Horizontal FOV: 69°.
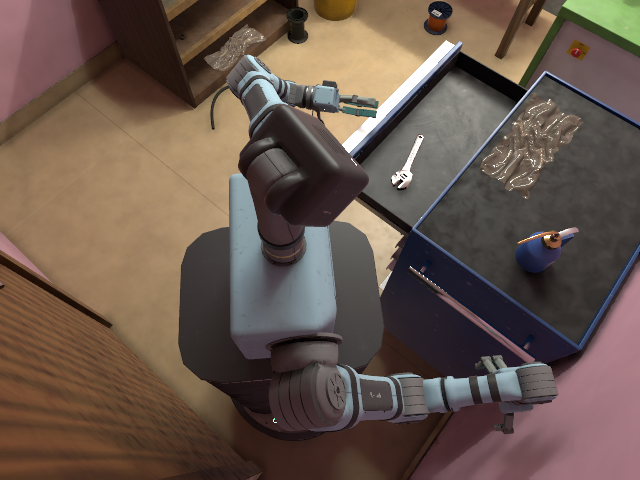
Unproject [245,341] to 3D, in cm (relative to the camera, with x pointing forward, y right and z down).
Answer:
(65.9, -10.5, 14.4)

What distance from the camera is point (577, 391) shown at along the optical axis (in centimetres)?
93.3

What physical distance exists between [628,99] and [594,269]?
2.874 feet

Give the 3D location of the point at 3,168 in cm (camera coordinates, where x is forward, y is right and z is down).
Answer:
(231.8, -157.6, -35.6)

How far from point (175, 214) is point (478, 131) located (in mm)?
1445

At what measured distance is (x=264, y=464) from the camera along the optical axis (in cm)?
179.8

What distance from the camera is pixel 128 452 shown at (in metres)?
0.765

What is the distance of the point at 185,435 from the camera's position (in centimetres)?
128.5

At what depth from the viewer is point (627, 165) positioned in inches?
49.02

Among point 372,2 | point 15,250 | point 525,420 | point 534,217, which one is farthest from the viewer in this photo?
point 372,2

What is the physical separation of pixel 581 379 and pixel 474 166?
57.1cm

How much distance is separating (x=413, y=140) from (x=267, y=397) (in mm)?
840

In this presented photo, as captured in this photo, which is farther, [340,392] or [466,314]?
[466,314]

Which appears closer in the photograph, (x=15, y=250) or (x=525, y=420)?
(x=525, y=420)

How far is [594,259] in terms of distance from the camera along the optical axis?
113.1 cm

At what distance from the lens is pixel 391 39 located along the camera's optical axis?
2.725m

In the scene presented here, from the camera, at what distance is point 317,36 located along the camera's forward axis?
2.724m

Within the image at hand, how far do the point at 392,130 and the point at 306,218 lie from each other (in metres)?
0.972

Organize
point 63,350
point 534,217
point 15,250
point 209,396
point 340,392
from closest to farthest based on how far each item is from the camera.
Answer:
point 340,392
point 63,350
point 534,217
point 209,396
point 15,250

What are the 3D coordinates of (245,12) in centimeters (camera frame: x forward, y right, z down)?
(234.6, -37.5, -114.6)

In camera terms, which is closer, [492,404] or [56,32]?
[492,404]

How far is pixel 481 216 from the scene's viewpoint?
1174 mm

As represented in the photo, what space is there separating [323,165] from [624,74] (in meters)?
1.581
